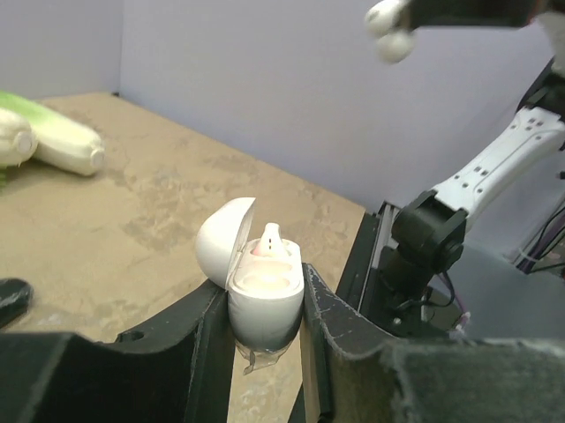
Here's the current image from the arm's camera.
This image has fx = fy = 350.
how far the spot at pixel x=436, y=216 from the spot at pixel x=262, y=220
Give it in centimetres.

27.0 centimetres

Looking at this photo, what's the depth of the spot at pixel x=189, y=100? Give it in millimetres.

830 millimetres

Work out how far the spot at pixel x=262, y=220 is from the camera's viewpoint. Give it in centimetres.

57.3 centimetres

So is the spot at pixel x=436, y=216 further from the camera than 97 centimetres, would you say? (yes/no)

no

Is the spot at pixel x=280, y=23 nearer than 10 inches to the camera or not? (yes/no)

no

